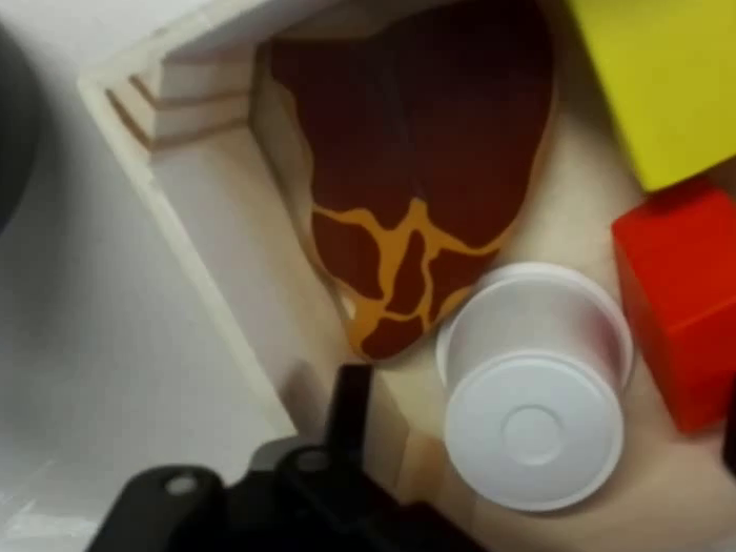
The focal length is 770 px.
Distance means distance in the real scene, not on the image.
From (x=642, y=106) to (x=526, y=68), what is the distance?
0.029 meters

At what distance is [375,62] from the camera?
0.170 m

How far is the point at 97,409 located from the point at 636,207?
0.540ft

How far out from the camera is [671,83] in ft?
0.484

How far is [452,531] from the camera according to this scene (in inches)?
3.68

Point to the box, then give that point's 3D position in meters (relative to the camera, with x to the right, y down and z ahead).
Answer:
[251,270], at (-0.025, -0.001, 0.169)

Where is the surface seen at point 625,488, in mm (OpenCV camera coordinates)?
(60, 50, 177)

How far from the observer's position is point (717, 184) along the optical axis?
0.592 ft

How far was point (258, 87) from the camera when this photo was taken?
18.7cm

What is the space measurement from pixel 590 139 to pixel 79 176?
0.132 m

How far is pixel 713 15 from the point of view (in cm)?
14.3

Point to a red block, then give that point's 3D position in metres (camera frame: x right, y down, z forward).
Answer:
(727, 306), at (0.069, 0.006, 0.145)

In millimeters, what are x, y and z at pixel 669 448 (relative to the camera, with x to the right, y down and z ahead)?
(72, 41, 179)

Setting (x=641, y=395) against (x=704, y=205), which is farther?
(x=641, y=395)

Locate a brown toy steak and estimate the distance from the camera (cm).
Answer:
[420,134], 17.3 cm

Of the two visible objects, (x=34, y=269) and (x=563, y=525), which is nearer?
(x=563, y=525)

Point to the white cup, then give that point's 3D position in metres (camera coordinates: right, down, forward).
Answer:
(533,431), at (0.034, 0.032, 0.155)

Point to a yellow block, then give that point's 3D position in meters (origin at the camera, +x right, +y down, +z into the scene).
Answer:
(674, 59), at (0.058, -0.041, 0.146)

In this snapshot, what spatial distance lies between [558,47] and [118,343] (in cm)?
14.4

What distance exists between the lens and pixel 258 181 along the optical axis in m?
0.186

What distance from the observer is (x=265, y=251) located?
177 mm

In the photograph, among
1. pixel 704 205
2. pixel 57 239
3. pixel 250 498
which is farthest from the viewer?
pixel 57 239
